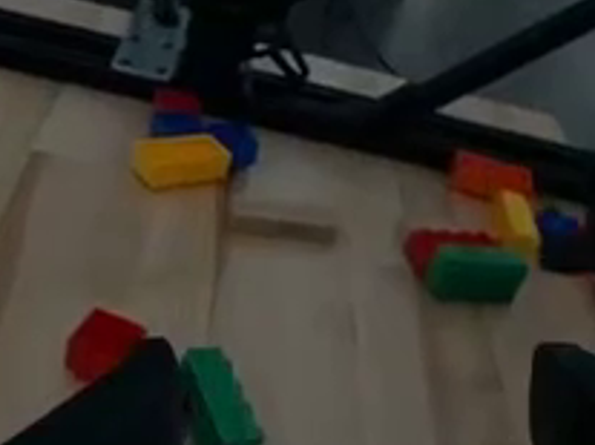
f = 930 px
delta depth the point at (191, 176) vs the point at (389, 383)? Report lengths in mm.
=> About 119 millimetres
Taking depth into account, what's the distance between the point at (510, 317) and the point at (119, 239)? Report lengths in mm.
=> About 268 millimetres
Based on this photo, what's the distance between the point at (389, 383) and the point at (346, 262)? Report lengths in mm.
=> About 118 millimetres
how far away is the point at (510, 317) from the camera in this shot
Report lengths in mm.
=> About 637 millimetres
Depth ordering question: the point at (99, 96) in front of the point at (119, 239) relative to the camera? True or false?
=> False
